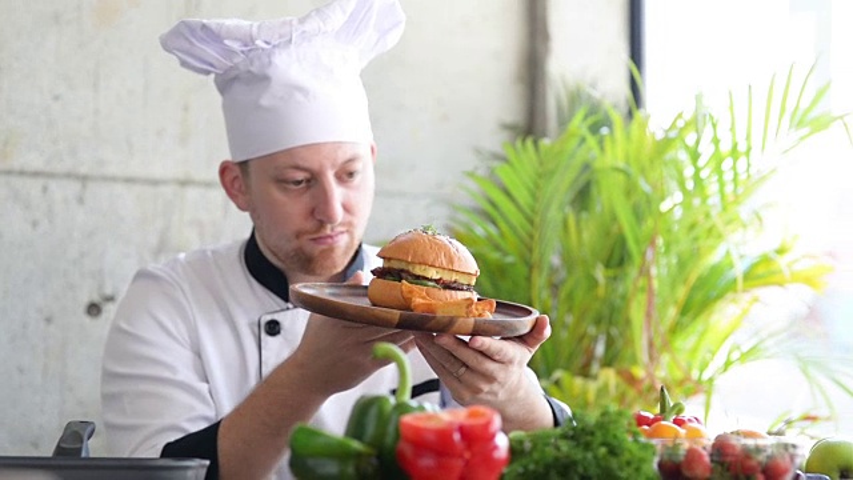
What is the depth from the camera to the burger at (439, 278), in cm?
225.2
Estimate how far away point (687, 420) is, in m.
2.21
